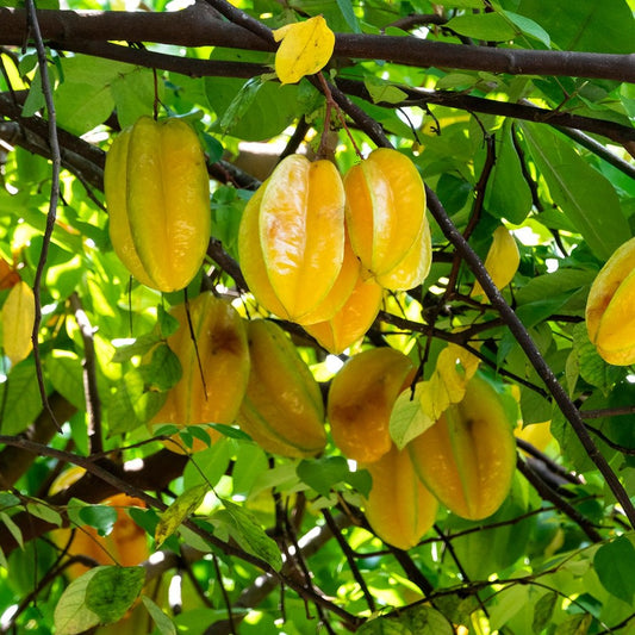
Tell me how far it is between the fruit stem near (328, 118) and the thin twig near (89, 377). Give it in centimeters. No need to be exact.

49 cm

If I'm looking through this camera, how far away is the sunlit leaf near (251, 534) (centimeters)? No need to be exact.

94 cm

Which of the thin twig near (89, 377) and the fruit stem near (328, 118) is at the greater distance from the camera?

the thin twig

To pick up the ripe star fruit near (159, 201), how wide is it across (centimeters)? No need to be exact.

6 cm

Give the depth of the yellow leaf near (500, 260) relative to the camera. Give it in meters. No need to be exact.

0.99 m

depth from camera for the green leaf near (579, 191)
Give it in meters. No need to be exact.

0.95 m

